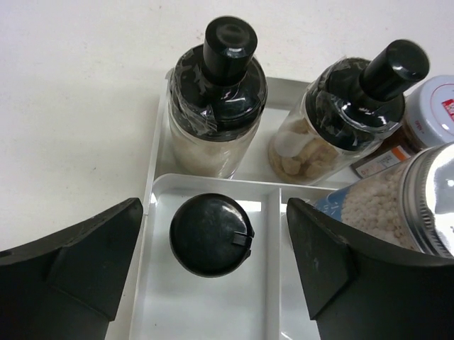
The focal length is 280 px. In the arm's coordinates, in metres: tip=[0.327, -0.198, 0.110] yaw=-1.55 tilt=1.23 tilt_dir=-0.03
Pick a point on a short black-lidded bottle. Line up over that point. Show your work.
Short black-lidded bottle: pixel (211, 234)
Where the gripper would land: (212, 204)
Gap right in the picture ≈ -0.002 m
Gap up in the picture ≈ -0.017 m
Picture right, in the arm's axes = (cos(yaw), sin(yaw)) = (cos(-1.55), sin(-1.55)) = (0.021, -1.000)
Picture up, in the arm's axes = (-sin(yaw), cos(yaw)) = (1.000, 0.021)
Move = gap right * picture right + gap up * picture up = -0.002 * (0.021, -1.000) + (-0.017) * (1.000, 0.021) = (-0.017, 0.002) m
Target = tip + move = (0.327, -0.198) + (-0.017, 0.002) = (0.310, -0.196) m
Length of the move = sqrt((-0.017)^2 + 0.002^2) = 0.017 m
Lined up before the move (within 0.02 m)? 0.017 < 0.02, so yes
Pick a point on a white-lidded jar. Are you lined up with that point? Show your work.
White-lidded jar: pixel (436, 113)
Where the gripper would land: (212, 204)
Gap right in the picture ≈ 0.153 m
Gap up in the picture ≈ 0.068 m
Picture right, in the arm's axes = (cos(yaw), sin(yaw)) = (cos(-1.55), sin(-1.55)) = (0.021, -1.000)
Picture up, in the arm's axes = (-sin(yaw), cos(yaw)) = (1.000, 0.021)
Move = gap right * picture right + gap up * picture up = 0.153 * (0.021, -1.000) + 0.068 * (1.000, 0.021) = (0.071, -0.152) m
Target = tip + move = (0.327, -0.198) + (0.071, -0.152) = (0.398, -0.350) m
Length of the move = sqrt(0.071^2 + (-0.152)^2) = 0.168 m
Lined up (within 0.02 m)? 0.168 >= 0.02, so no
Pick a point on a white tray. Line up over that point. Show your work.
White tray: pixel (205, 305)
Where the gripper would land: (212, 204)
Gap right in the picture ≈ 0.006 m (as if seen from straight overhead; perspective puts the point's pixel left of the landing spot)
Gap up in the picture ≈ -0.060 m
Picture right, in the arm's axes = (cos(yaw), sin(yaw)) = (cos(-1.55), sin(-1.55)) = (0.021, -1.000)
Picture up, in the arm's axes = (-sin(yaw), cos(yaw)) = (1.000, 0.021)
Move = gap right * picture right + gap up * picture up = 0.006 * (0.021, -1.000) + (-0.060) * (1.000, 0.021) = (-0.060, -0.007) m
Target = tip + move = (0.327, -0.198) + (-0.060, -0.007) = (0.267, -0.205) m
Length of the move = sqrt((-0.060)^2 + (-0.007)^2) = 0.060 m
Lined up before the move (within 0.02 m)? 0.060 >= 0.02, so no
